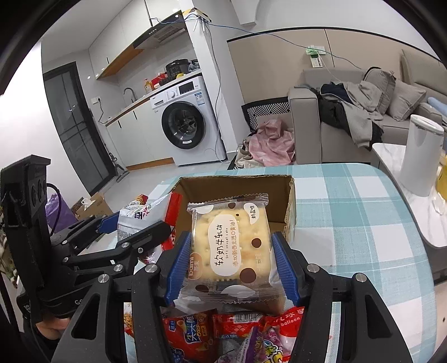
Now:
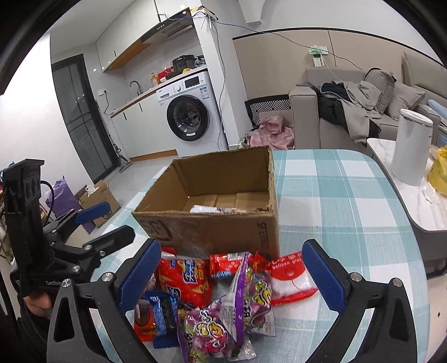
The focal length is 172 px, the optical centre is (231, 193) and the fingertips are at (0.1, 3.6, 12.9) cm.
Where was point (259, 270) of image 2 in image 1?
[267, 327]
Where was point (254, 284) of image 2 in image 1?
[264, 351]
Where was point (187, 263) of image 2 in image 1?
[188, 322]
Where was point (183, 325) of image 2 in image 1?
out of view
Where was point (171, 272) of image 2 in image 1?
[172, 334]
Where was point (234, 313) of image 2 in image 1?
out of view
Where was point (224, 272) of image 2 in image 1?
[230, 335]
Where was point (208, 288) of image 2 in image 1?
[213, 343]
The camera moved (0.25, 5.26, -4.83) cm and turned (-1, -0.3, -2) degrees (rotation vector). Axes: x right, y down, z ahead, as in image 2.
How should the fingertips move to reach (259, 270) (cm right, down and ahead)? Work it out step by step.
Match in image 1: (267, 327)
Lens distortion: too large to triangulate
Estimated depth ≈ 19.3 cm
Right of the camera ≈ 3.4 cm
Down from the camera ≈ 9.4 cm
Offset = (right, down, depth) - fingertips = (3.4, 9.4, 19.3) - (0.1, 3.6, 12.9) = (3.3, 5.8, 6.4) cm
Is that point where the fingertips would close? no
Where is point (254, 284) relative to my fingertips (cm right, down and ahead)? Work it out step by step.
Match in image 1: (264, 351)
Lens distortion: too large to triangulate
Estimated depth ≈ 15.6 cm
Right of the camera ≈ 2.3 cm
Down from the camera ≈ 9.3 cm
Offset = (right, down, depth) - fingertips = (2.3, 9.3, 15.6) - (0.1, 3.6, 12.9) = (2.2, 5.7, 2.7) cm
Is that point where the fingertips would close? no
